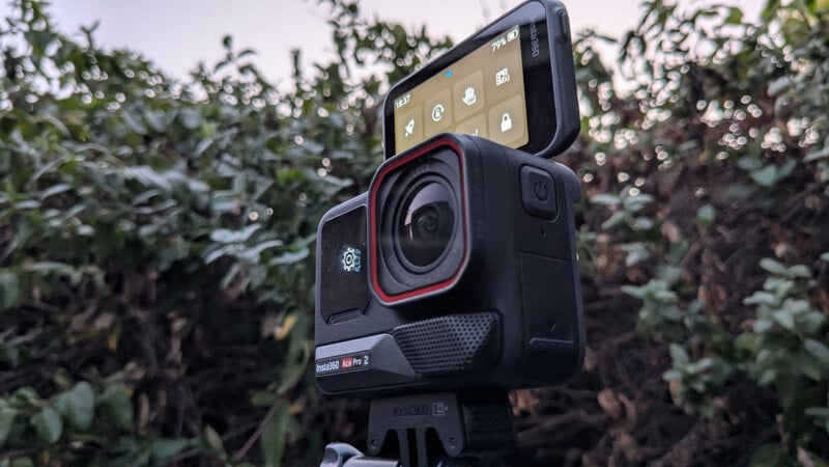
range the camera lens housing near (x=419, y=223) to point (x=544, y=198):
31 millimeters
measured distance the touchscreen display near (x=469, y=98) to the camera lens near (x=426, y=223):
44 millimeters
the red lens bezel camera distance:
237 millimeters
